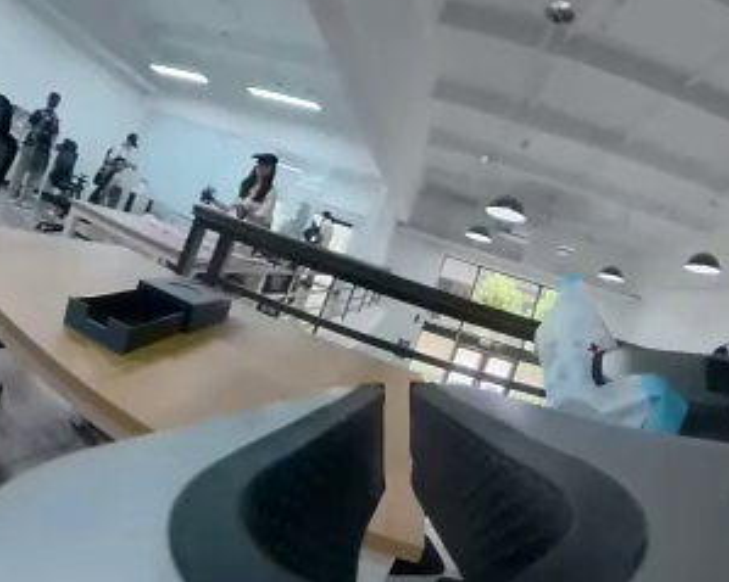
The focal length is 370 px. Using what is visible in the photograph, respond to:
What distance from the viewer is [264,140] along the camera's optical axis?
19.879 feet

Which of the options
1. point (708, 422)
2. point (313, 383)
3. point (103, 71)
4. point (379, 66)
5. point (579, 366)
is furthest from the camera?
point (103, 71)

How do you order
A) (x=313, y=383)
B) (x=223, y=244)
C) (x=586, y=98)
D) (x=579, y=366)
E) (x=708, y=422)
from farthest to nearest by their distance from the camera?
(x=586, y=98) → (x=223, y=244) → (x=313, y=383) → (x=579, y=366) → (x=708, y=422)

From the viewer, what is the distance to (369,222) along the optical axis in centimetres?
604.8

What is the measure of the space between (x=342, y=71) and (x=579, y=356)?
8.330ft

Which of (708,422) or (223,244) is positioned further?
(223,244)

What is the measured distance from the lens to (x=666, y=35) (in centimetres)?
218.4

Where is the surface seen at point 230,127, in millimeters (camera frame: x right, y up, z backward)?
(-2515, 2857, -6096)

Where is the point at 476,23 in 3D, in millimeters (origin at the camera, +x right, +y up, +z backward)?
(1162, 2806, -3077)

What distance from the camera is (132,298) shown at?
76.5 cm

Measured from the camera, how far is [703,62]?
7.363 feet

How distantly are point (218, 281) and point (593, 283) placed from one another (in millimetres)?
6918

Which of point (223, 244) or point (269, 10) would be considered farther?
point (269, 10)

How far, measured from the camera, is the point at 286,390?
0.755 meters

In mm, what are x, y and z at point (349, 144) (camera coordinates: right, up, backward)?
(-283, 2439, -5847)

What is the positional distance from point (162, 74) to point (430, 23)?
553.6 centimetres

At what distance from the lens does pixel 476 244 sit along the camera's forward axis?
6.624m

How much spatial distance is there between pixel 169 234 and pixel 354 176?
4269mm

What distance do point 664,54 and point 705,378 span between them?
169.84 inches

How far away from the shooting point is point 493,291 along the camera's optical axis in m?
6.665

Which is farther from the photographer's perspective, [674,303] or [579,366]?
[674,303]

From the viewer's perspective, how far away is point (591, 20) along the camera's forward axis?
2472 millimetres

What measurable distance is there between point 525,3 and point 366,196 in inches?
154.00
